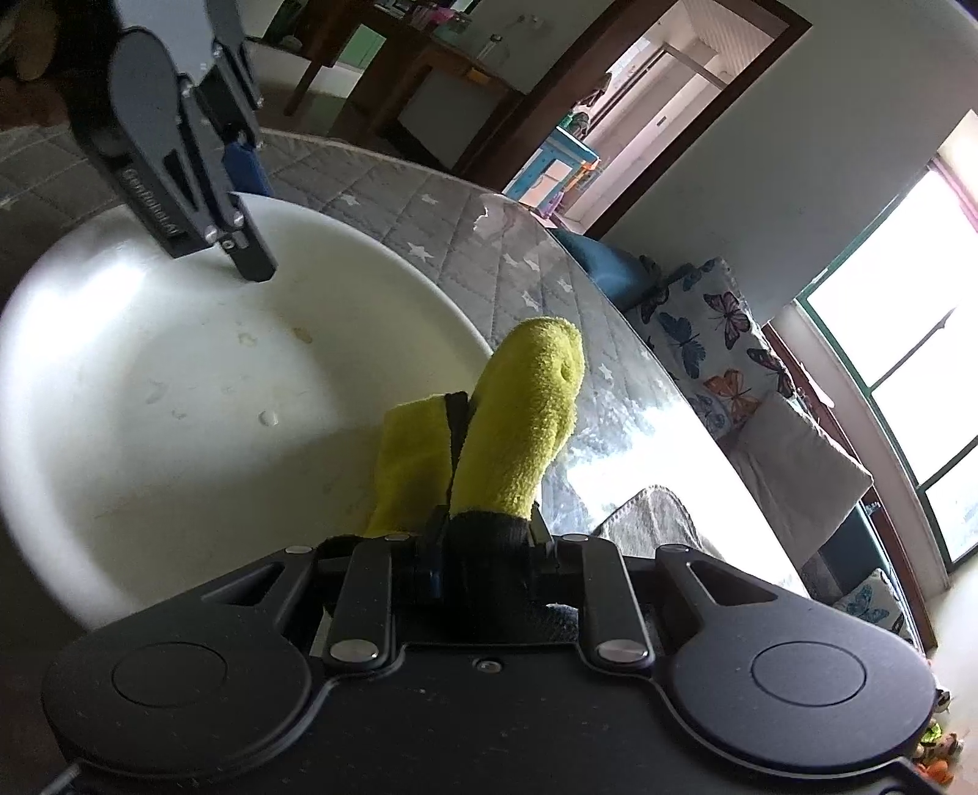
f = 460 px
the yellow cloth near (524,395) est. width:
2.9 cm
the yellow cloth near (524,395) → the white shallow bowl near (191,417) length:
13.0 cm
